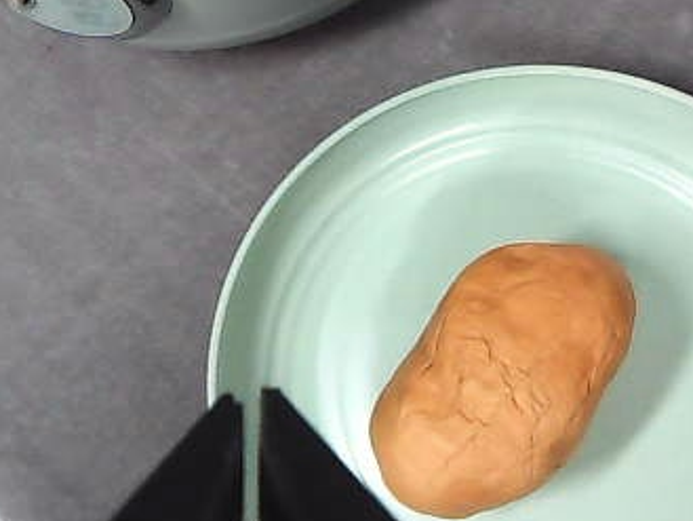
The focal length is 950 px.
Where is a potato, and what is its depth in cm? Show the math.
Pixel: (485, 410)
Opposite edges: (421, 509), (590, 246)
Apparent span = sqrt((590 - 421)**2 + (509 - 246)**2) = 313 px
Real span ~ 8.8 cm
Distance = focal length * real span / apparent span = 950 * 8.8 / 313 = 26.7 cm
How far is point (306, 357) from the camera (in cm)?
33.0
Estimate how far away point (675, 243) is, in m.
0.30
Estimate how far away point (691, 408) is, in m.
0.29
